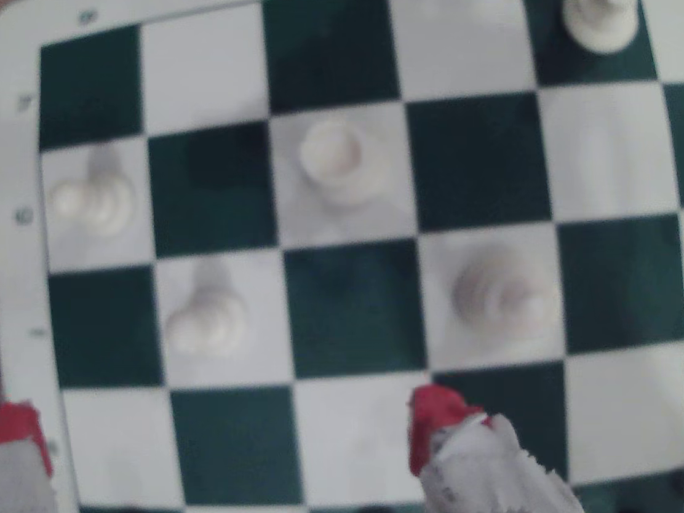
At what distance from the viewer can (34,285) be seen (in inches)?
8.57

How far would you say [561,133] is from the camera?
0.647 ft

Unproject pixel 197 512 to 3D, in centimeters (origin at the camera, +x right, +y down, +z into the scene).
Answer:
(-4.2, 7.6, 21.0)

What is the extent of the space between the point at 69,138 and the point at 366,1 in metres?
0.097

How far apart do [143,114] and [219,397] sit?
85mm

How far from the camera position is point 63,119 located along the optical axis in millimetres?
217

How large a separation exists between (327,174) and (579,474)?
0.107 metres

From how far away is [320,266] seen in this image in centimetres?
20.6

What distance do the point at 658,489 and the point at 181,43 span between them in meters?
0.191

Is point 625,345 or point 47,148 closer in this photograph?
point 625,345

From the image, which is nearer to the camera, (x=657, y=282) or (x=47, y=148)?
(x=657, y=282)

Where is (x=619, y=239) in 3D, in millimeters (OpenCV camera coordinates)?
(75, -5, 195)

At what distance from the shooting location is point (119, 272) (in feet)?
0.701

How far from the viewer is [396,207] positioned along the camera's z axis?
20.3 cm

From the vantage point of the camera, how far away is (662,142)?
7.60 inches

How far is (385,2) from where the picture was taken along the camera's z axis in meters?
0.204

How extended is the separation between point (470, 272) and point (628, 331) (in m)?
0.048

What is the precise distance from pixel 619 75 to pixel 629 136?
0.018 metres

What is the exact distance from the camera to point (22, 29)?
22.0 cm

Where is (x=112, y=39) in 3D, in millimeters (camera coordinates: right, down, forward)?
(-70, -67, 215)
